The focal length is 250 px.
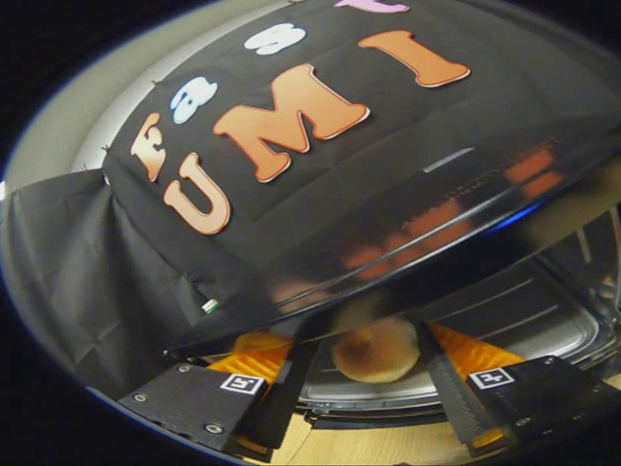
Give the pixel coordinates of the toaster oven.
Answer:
(557, 291)

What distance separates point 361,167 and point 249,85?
1.520 feet

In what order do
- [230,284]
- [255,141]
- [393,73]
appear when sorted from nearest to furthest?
[393,73] → [255,141] → [230,284]

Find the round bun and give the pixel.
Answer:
[375,350]

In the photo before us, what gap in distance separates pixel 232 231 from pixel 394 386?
0.846 meters

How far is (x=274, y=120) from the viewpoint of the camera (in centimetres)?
66.3

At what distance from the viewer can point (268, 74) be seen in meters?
0.606

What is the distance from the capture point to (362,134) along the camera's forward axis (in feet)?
1.994

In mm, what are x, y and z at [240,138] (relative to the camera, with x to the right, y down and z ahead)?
(-230, -331, 720)

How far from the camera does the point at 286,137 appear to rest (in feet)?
2.220

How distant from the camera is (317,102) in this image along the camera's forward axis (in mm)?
603

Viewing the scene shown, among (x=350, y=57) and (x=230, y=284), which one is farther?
(x=230, y=284)

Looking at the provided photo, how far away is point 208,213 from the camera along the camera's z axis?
896mm

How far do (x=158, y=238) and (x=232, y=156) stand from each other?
64.7cm

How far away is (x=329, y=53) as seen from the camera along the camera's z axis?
0.528 metres

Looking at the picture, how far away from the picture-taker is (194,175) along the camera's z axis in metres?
0.834

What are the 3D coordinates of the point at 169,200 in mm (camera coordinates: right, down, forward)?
(-598, -154, 933)

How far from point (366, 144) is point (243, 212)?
47.3 cm

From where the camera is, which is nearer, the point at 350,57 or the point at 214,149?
the point at 350,57
